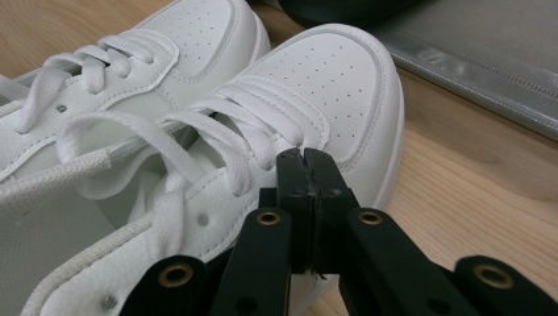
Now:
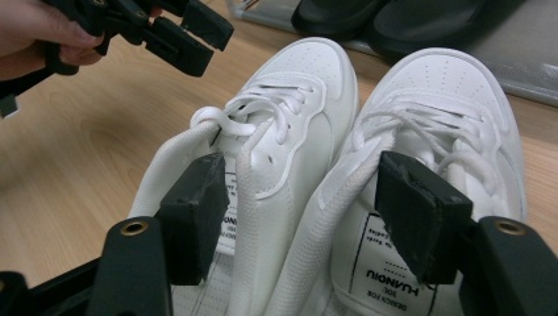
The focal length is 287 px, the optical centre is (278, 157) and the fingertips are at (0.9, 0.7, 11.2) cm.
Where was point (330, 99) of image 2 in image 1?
[180, 75]
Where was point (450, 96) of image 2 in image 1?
[294, 99]
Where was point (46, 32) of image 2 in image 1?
out of view
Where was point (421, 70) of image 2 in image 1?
[302, 53]
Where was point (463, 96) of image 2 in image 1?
[314, 102]
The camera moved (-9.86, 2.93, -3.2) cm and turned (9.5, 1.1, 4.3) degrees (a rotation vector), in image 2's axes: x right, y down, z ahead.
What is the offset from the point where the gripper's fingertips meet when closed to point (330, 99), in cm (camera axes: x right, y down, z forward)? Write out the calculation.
Same point in image 1: (180, 75)
Lens distortion: small
Without the rotation = (180, 75) rotated by (-9.5, -1.1, -4.3) degrees = (173, 132)
Disparity in x = 173 - 330 = -157 px
Pixels from centre = 173 - 278 = -105 px
Depth = (focal length · move right - pixels from centre · move ahead) / disparity = (287 · (-9.86) - (-105) · (-3.2)) / (-157) = (-2829.82 - 336) / (-157) = -3165.82 / (-157) = 20.2 cm
Right of the camera = (x - centre x) · depth / focal length = (330 - 278) · 20.2 / 287 = 3.7 cm
Down from the camera = (y - centre y) · depth / focal length = (99 - 157) · 20.2 / 287 = -4.1 cm
Offset = (right, down, depth) - fingertips = (3.7, -4.1, 20.2) - (0.9, 0.7, 11.2) = (2.8, -4.8, 9.0) cm
Between the fingers? no
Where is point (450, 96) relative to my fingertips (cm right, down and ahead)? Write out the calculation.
Same point in image 1: (294, 99)
Lens distortion: small
Without the rotation = (294, 99) rotated by (-9.5, -1.1, -4.3) degrees = (286, 147)
Disparity in x = 286 - 450 = -164 px
Pixels from centre = 286 - 278 = 8 px
Depth = (focal length · move right - pixels from centre · move ahead) / disparity = (287 · (-9.86) - 8 · (-3.2)) / (-164) = (-2829.82 - (-25.6)) / (-164) = -2804.22 / (-164) = 17.1 cm
Right of the camera ≈ 10.4 cm
Down from the camera ≈ -3.7 cm
Offset = (right, down, depth) - fingertips = (10.4, -3.7, 17.1) - (0.9, 0.7, 11.2) = (9.5, -4.4, 5.9) cm
Between the fingers? no
